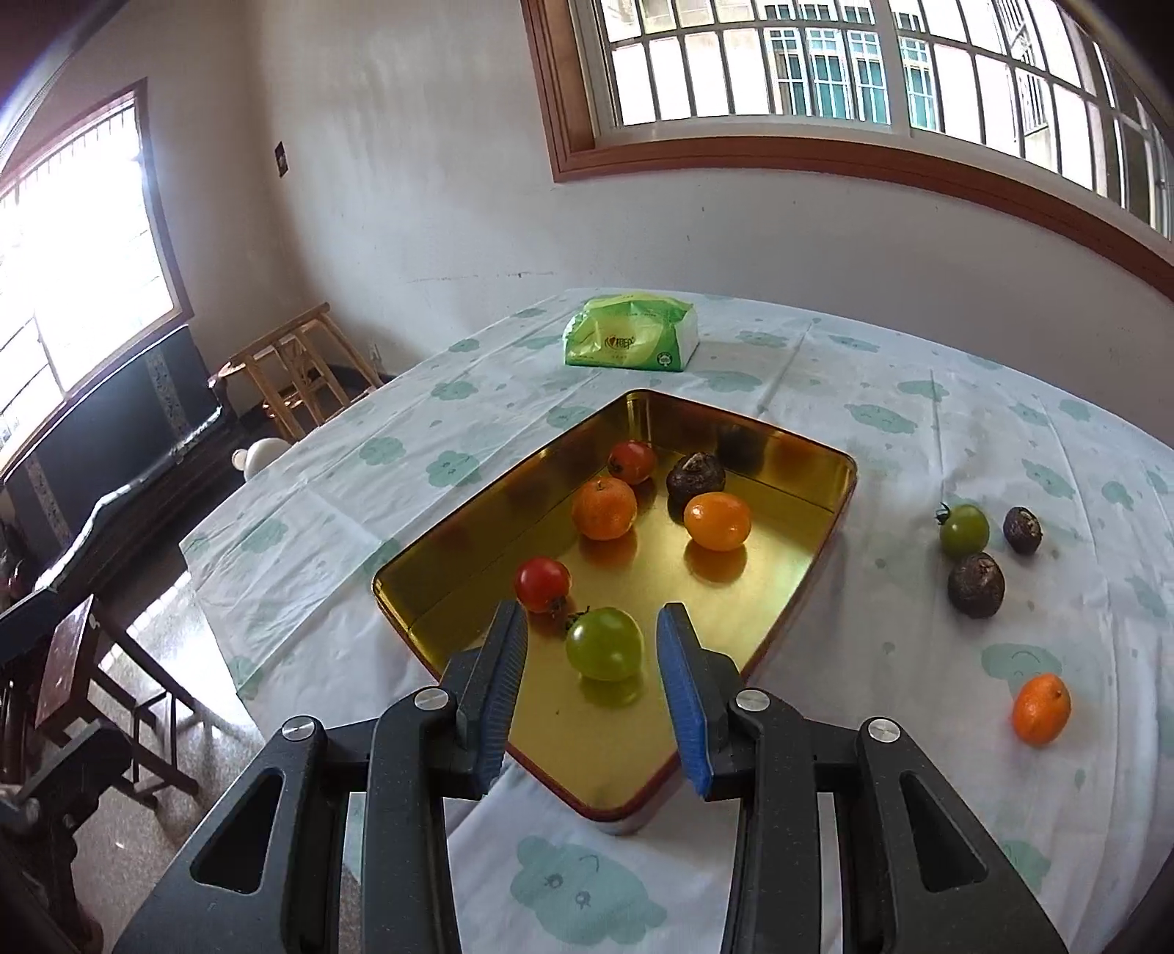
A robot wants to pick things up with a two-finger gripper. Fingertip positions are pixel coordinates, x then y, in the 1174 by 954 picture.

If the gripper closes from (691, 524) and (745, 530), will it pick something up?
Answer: No

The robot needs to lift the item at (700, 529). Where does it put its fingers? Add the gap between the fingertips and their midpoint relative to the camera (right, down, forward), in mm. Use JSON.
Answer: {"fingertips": [[668, 553], [765, 521]], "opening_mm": 66, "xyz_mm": [78, 24, 263]}

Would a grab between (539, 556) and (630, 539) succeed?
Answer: No

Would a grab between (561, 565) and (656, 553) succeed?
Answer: No

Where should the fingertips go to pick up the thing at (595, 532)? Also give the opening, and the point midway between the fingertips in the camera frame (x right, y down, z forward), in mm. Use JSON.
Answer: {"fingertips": [[561, 526], [649, 515]], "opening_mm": 57, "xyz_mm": [11, 15, 287]}

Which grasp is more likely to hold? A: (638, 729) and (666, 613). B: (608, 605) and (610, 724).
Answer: B

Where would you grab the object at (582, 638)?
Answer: [[550, 673], [664, 646]]

